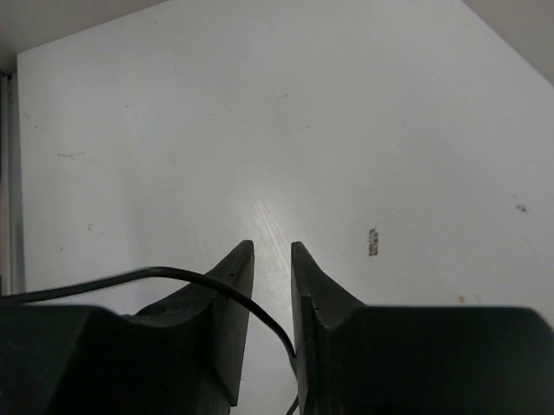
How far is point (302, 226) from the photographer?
38.4 cm

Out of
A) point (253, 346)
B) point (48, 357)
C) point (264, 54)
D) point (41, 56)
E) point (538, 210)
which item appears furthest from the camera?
point (41, 56)

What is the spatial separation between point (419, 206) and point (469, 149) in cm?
10.2

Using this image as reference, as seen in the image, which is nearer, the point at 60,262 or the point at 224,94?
the point at 60,262

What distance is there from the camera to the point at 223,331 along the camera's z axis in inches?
4.25

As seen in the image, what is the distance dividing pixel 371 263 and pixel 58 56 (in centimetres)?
59.7

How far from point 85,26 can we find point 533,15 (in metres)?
0.681

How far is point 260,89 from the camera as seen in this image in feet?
1.576

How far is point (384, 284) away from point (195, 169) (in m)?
0.266

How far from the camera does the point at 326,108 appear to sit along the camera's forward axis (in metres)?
0.454

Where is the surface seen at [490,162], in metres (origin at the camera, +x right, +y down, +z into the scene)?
(0.241, -0.050, 0.395)

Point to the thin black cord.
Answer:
(173,276)

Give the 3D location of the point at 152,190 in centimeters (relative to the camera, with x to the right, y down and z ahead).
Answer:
(-16.6, -1.8, 42.6)

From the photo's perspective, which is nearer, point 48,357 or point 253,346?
point 48,357

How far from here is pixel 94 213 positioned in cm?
42.1

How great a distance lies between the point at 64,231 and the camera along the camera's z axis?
41.4 cm

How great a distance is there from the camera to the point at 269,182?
1.356ft

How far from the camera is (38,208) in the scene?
0.433 meters
